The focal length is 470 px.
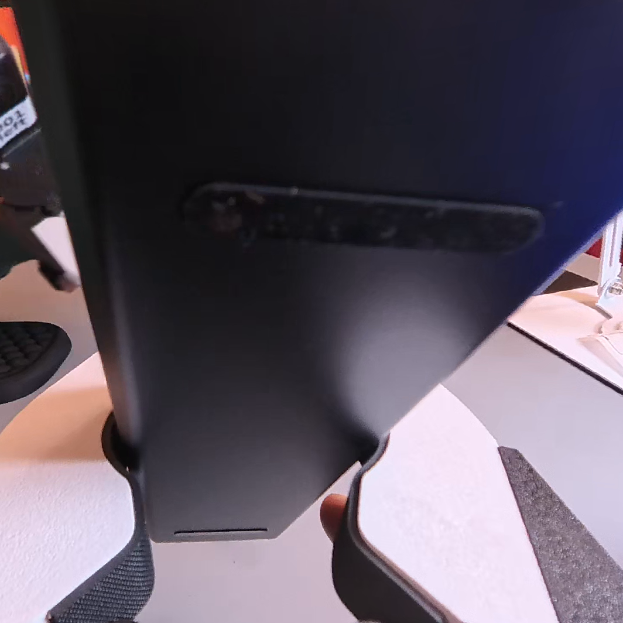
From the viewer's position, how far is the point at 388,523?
73 millimetres

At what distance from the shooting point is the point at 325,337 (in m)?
0.063

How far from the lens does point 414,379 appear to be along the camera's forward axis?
0.075 metres

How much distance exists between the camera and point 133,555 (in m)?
0.063

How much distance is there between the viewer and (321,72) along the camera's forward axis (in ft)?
0.130

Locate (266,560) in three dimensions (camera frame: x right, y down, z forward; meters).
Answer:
(-0.024, 0.131, 0.231)

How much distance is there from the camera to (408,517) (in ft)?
0.245

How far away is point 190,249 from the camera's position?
49 mm

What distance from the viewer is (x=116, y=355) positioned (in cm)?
6.1

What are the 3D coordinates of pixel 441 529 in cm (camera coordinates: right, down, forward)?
(2.0, 3.5, 7.4)

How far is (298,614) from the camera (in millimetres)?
205

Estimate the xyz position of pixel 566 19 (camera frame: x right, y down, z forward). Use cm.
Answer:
(1.8, -2.0, 4.0)
